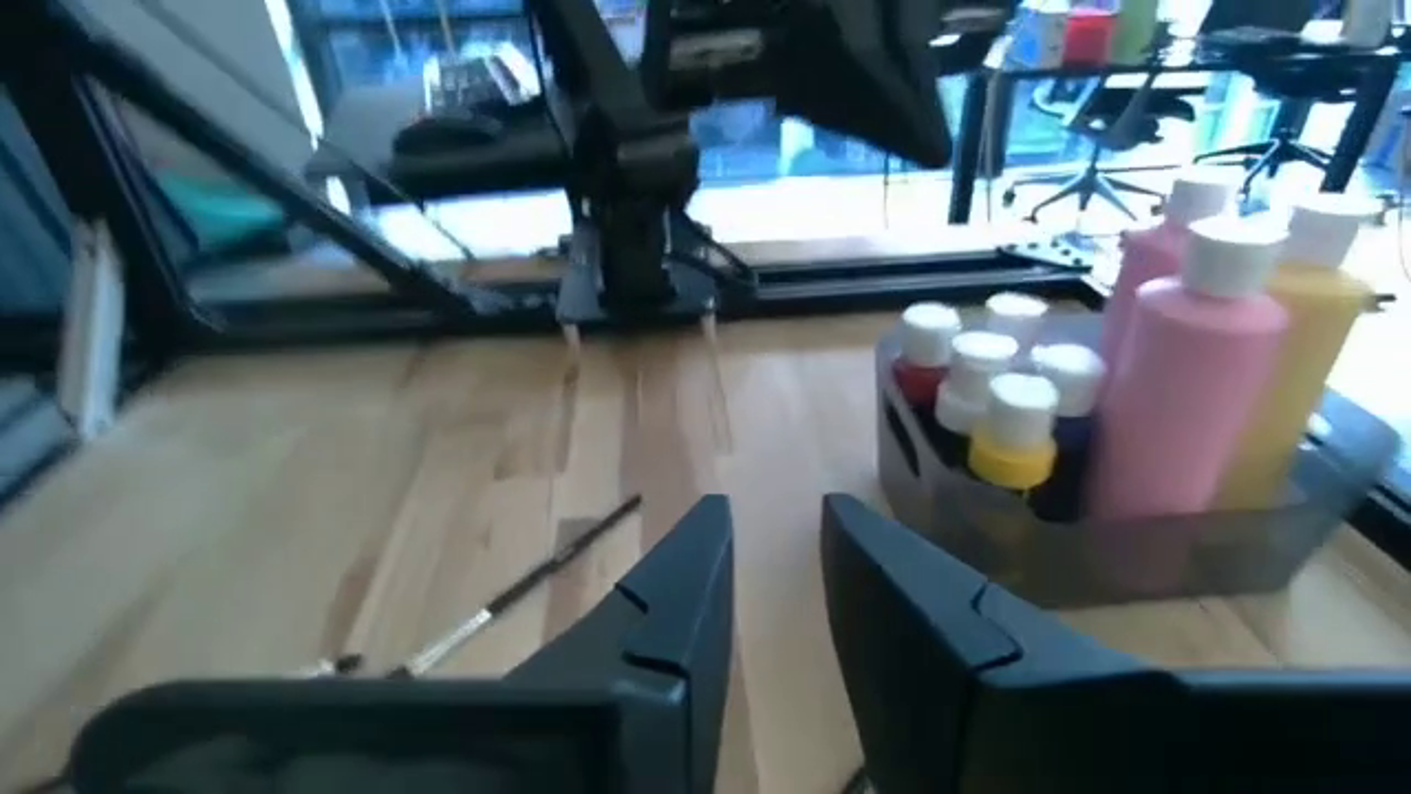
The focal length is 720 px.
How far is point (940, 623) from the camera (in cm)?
6.6
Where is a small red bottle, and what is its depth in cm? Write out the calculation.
Position in the image: (929, 318)
Edges: (907, 400), (937, 303)
Size in the image = sqrt((937 - 907)^2 + (400 - 303)^2) = 102 px
Real size ≈ 5.1 cm
Distance from the camera = focal length * real size / size in the image = 720 * 5.1 / 102 = 36.0 cm
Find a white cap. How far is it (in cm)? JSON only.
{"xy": [1231, 254], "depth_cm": 24.8}
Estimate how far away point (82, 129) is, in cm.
45.6
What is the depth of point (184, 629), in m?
0.326
